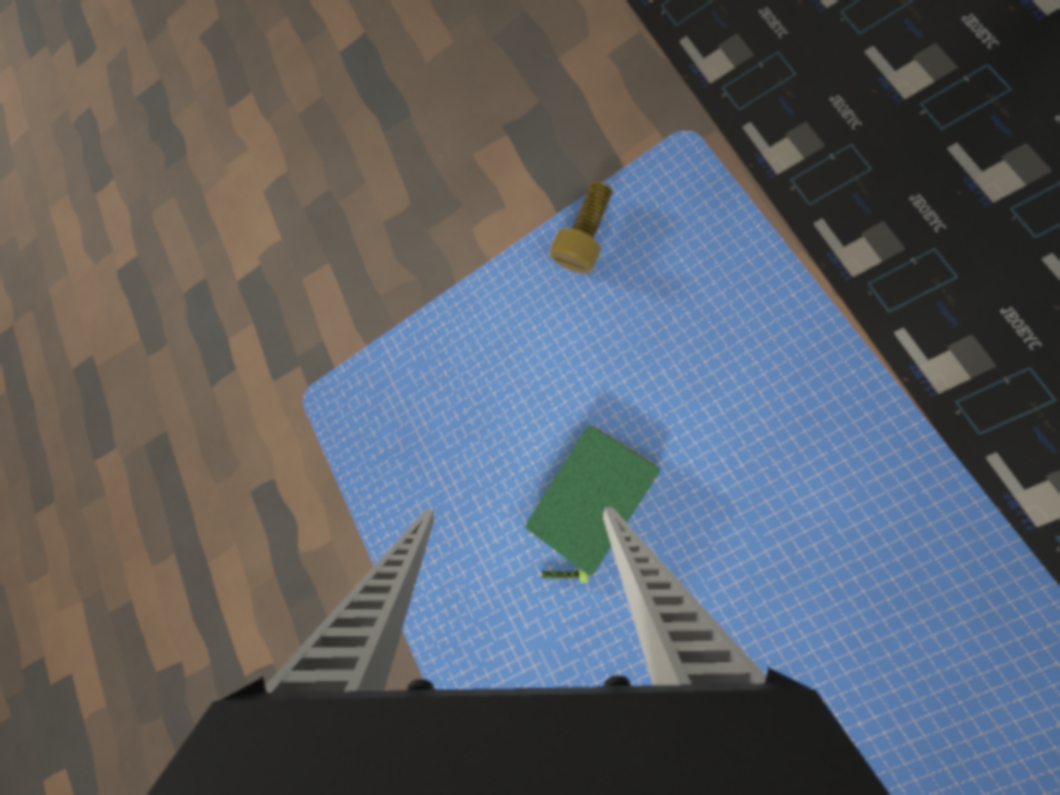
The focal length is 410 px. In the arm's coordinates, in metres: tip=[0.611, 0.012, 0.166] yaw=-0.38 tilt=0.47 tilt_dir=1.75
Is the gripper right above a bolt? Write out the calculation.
Bolt: pixel (567, 575)
Where the gripper would land: (573, 476)
Offset right in the picture ~ -0.009 m
Offset up in the picture ~ -0.077 m
Picture right, in the arm's axes = (cos(yaw), sin(yaw)) = (cos(-0.38), sin(-0.38)) = (0.929, -0.371)
Picture up, in the arm's axes = (-sin(yaw), cos(yaw)) = (0.371, 0.929)
Move = offset right * picture right + offset up * picture up = -0.009 * (0.929, -0.371) + (-0.077) * (0.371, 0.929) = (-0.037, -0.068) m
New position = tip + move = (0.611, 0.012) + (-0.037, -0.068) = (0.574, -0.056) m
Distance to move = sqrt((-0.037)**2 + (-0.068)**2) = 0.077 m
Lined up (within 0.02 m)? 0.077 >= 0.02, so no
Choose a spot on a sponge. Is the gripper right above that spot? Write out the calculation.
Sponge: pixel (587, 496)
Where the gripper would land: (573, 476)
Offset right in the picture ~ 0.010 m
Offset up in the picture ~ -0.013 m
Picture right, in the arm's axes = (cos(yaw), sin(yaw)) = (cos(-0.38), sin(-0.38)) = (0.929, -0.371)
Picture up, in the arm's axes = (-sin(yaw), cos(yaw)) = (0.371, 0.929)
Move = offset right * picture right + offset up * picture up = 0.010 * (0.929, -0.371) + (-0.013) * (0.371, 0.929) = (0.004, -0.016) m
New position = tip + move = (0.611, 0.012) + (0.004, -0.016) = (0.615, -0.004) m
Distance to move = sqrt(0.004**2 + (-0.016)**2) = 0.016 m
Lined up (within 0.02 m)? 0.016 < 0.02, so yes
